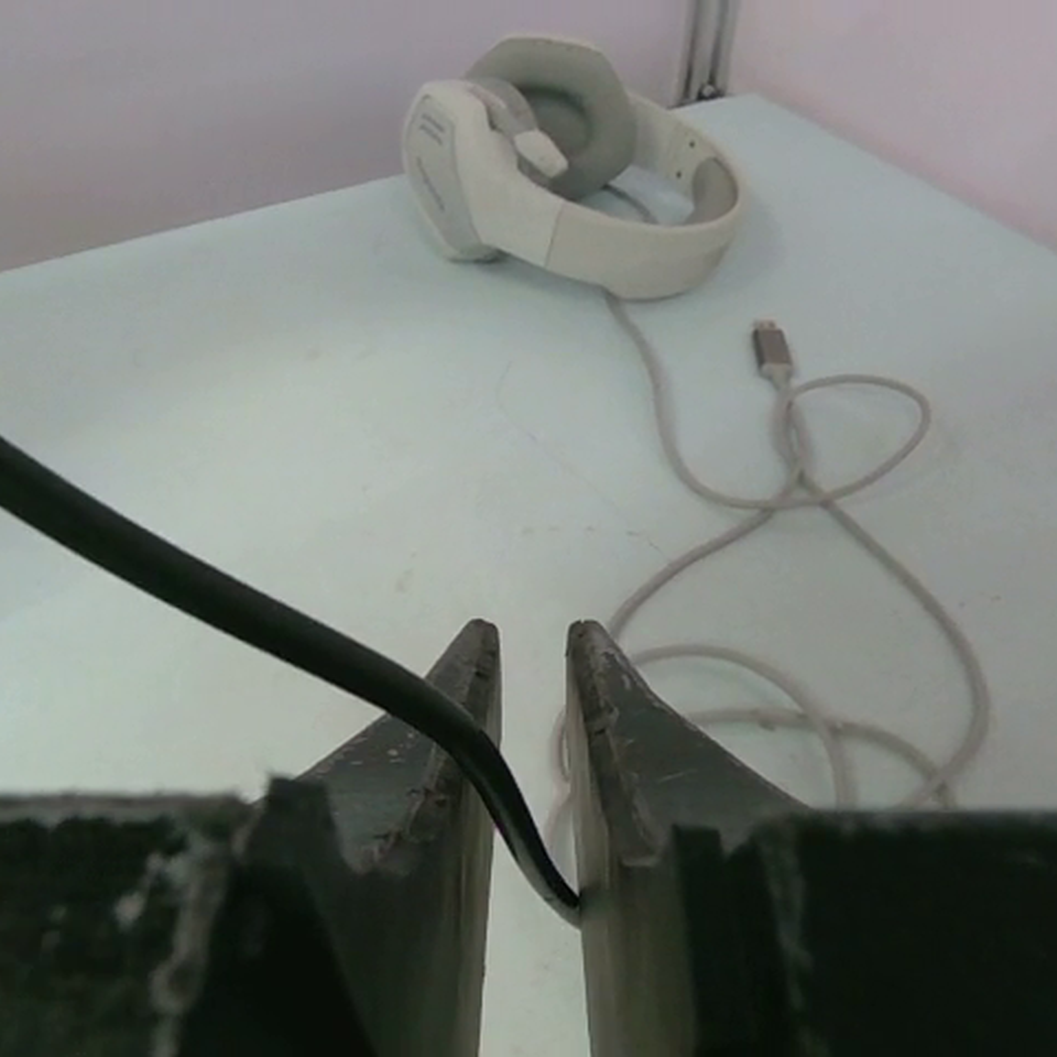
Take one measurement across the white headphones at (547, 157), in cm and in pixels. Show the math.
Physical span ≈ 20.4 cm
Opposite edges: (405, 125), (742, 201)
Apparent span = √((742 − 405)² + (201 − 125)²) = 345 px
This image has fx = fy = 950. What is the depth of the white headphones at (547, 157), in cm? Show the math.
Depth = focal length × physical span / apparent span = 950 × 20.4 / 345 = 56.2 cm
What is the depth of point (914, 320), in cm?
55.3
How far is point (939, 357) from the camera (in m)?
0.527
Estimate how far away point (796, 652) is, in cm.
38.1
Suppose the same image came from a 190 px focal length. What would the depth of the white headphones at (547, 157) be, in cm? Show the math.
Depth = focal length × physical span / apparent span = 190 × 20.4 / 345 = 11.2 cm
